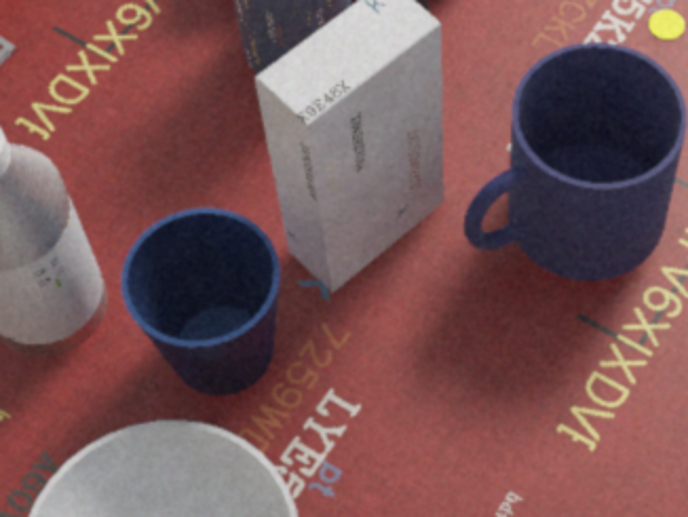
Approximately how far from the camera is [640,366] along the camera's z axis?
0.86 meters

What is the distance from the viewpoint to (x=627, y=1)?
3.216 ft

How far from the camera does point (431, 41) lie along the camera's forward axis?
2.556 ft

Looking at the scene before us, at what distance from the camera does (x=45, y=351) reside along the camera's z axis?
883mm

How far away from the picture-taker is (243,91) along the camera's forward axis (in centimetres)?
96.4

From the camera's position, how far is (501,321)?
2.889ft

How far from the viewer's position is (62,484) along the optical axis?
2.656 ft
